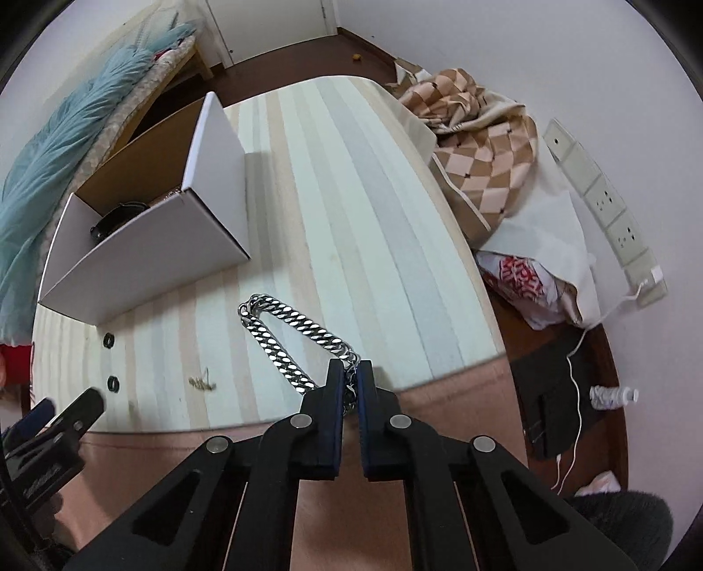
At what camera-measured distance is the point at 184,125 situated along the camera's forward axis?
15.3 centimetres

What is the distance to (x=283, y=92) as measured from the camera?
241mm

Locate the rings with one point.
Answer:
(108, 339)

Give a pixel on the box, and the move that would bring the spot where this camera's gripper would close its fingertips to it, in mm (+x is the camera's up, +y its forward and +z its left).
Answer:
(145, 259), offset (59, -6, 119)

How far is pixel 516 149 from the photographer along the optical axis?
0.417 m

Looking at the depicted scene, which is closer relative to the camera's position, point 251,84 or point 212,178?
point 212,178

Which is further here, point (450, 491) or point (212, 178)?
point (212, 178)

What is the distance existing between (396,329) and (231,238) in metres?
0.102

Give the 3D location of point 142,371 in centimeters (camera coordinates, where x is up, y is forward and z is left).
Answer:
(-5.1, 14.5, 14.6)

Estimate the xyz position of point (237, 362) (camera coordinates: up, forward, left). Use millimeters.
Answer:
(-36, 140, 63)

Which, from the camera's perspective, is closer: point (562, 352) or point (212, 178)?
point (212, 178)

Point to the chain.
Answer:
(285,333)

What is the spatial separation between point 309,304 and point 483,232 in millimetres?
467

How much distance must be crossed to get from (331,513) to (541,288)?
46.9cm

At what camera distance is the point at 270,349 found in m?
0.140

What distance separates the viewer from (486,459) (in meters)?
0.054

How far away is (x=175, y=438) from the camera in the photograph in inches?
5.03

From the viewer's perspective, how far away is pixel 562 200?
436 mm

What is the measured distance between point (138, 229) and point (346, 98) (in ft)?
0.747

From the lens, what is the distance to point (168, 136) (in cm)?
15.4
